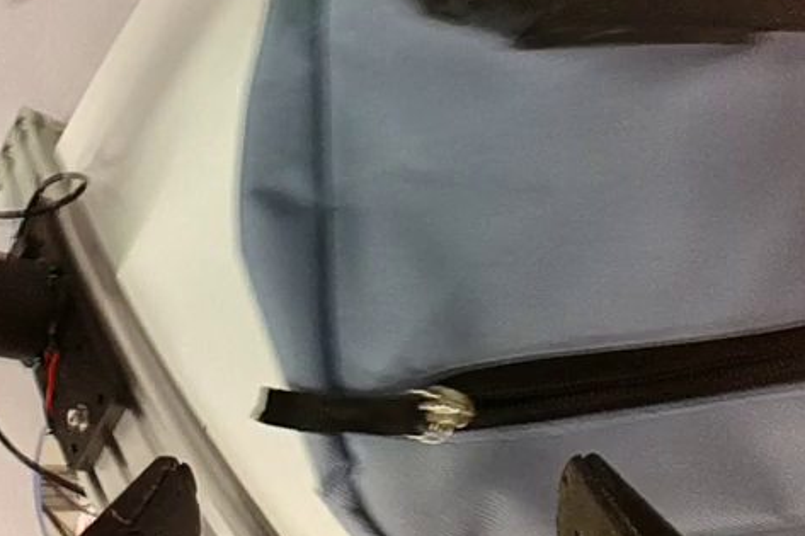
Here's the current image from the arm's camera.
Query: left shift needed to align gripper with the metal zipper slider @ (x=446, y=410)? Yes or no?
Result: No.
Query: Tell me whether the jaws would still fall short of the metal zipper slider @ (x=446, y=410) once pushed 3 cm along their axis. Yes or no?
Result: Yes.
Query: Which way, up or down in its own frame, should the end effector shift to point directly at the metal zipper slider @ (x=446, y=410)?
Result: Down.
